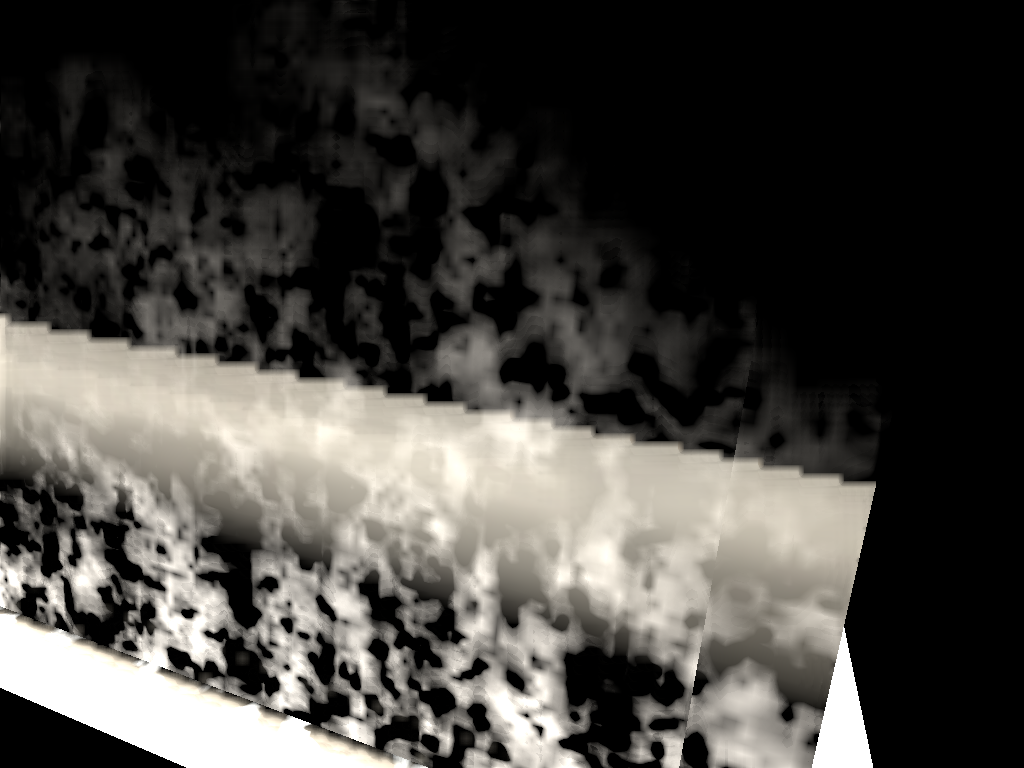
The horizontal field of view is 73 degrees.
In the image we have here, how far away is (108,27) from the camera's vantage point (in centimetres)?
66.1

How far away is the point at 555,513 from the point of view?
594 mm

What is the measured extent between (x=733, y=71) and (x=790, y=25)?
0.044 m

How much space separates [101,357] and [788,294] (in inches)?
27.14

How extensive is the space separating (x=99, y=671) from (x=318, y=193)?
60.5 centimetres

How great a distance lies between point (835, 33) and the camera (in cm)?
46.0

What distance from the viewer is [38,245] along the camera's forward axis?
0.745 meters

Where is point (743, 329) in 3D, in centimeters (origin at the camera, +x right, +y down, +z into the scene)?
(17.3, -4.1, 51.4)

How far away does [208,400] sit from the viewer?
70.3 centimetres

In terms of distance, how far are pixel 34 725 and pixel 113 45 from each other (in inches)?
27.85

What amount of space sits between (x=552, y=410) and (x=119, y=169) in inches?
19.68

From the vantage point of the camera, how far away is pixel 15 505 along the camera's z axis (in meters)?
0.837

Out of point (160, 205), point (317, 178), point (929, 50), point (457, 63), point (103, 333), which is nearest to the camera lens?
point (929, 50)

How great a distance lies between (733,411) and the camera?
527mm

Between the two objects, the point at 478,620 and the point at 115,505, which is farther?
the point at 115,505

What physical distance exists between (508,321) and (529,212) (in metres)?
0.090

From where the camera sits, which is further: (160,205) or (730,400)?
(160,205)

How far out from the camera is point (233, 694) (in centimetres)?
77.0

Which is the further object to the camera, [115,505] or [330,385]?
[115,505]

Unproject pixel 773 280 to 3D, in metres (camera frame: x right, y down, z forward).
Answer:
(0.190, -0.075, 0.501)

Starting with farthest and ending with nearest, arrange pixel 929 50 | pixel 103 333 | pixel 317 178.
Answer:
pixel 103 333, pixel 317 178, pixel 929 50

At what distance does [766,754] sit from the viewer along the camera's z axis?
56.8cm

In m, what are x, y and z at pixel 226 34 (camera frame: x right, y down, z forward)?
(-0.256, -0.314, 0.618)
